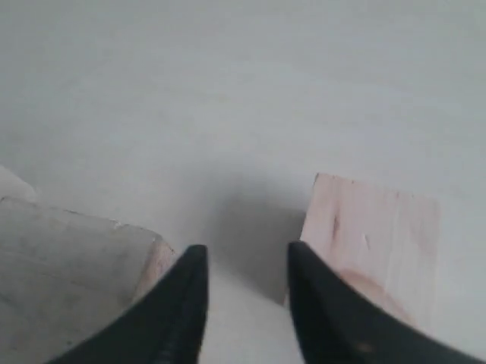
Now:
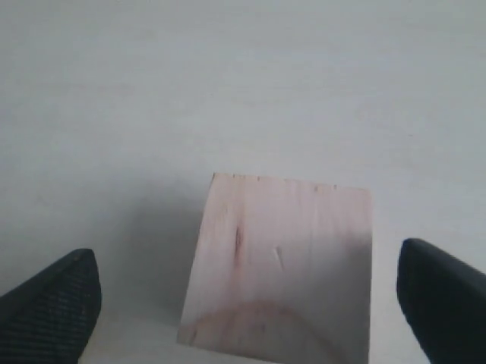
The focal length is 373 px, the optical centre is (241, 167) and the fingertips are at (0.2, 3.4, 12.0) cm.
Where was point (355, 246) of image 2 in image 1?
[426, 241]
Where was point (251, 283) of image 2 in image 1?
[344, 258]
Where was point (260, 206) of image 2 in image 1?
[354, 202]
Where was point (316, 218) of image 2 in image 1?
[396, 217]
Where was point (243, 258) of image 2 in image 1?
[339, 239]
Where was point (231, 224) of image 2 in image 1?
[331, 212]
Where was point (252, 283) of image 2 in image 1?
[345, 258]
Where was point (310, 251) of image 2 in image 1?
[391, 241]
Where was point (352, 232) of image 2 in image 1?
[424, 231]
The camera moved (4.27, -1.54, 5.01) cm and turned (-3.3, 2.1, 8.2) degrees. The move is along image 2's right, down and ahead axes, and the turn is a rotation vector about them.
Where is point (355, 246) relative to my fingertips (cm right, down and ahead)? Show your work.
In image 1: (426, 241)
Lens distortion: small
Without the rotation = (426, 241) rotated by (3.3, -2.1, -8.2) degrees = (415, 192)
Disparity in x = 415 − 355 = 60 px
Pixels from centre = 415 − 241 = 174 px
Depth = (focal length × move right − pixels from centre × move ahead) ÷ disparity = (373 × 4.27 − 174 × 5.01) ÷ 60 = (1592.71 − 871.74) ÷ 60 = 720.97 ÷ 60 = 12.0 cm
Right of the camera = (x − centre x) × depth ÷ focal length = (355 − 241) × 12.0 ÷ 373 = 3.7 cm
Down from the camera = (y − centre y) × depth ÷ focal length = (246 − 167) × 12.0 ÷ 373 = 2.5 cm
From the fingertips = (right, down, depth) − fingertips = (3.7, 2.5, 12.0) − (0.2, 3.4, 12.0) = (3.5, -0.9, 0.0) cm
Between the fingers? maybe
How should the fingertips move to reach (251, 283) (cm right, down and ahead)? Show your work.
In image 1: (344, 258)
Lens distortion: small
Without the rotation = (344, 258) rotated by (3.3, -2.1, -8.2) degrees = (339, 221)
Disparity in x = 339 − 251 = 88 px
Pixels from centre = 339 − 241 = 98 px
Depth = (focal length × move right − pixels from centre × move ahead) ÷ disparity = (373 × 4.27 − 98 × 5.01) ÷ 88 = (1592.71 − 490.98) ÷ 88 = 1101.73 ÷ 88 = 12.5 cm
Right of the camera = (x − centre x) × depth ÷ focal length = (251 − 241) × 12.5 ÷ 373 = 0.3 cm
Down from the camera = (y − centre y) × depth ÷ focal length = (283 − 167) × 12.5 ÷ 373 = 3.9 cm
From the fingertips = (right, down, depth) − fingertips = (0.3, 3.9, 12.5) − (0.2, 3.4, 12.0) = (0.1, 0.5, 0.5) cm
Between the fingers? yes
